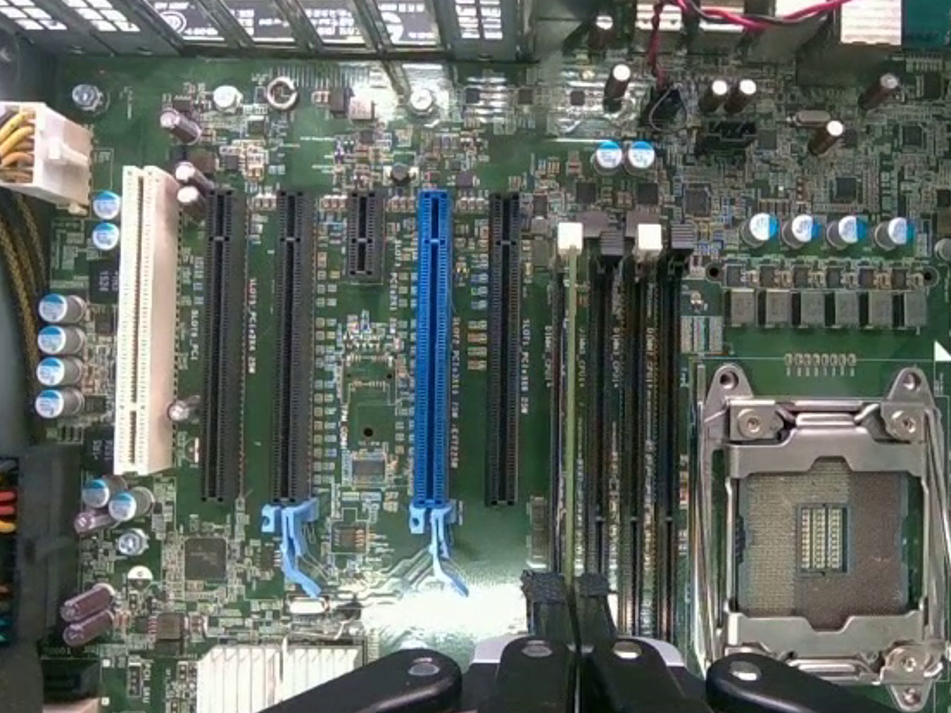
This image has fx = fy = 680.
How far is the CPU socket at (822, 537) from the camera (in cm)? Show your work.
Real span ≈ 7.8 cm
Edges: (692, 535), (949, 540)
Span in the image = √((949 − 692)² + (540 − 535)²) = 257 px
Depth = focal length × real span ÷ span in the image = 680 × 7.8 ÷ 257 = 20.6 cm
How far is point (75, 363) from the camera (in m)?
0.198
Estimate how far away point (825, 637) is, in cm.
19.9
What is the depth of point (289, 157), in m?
0.205
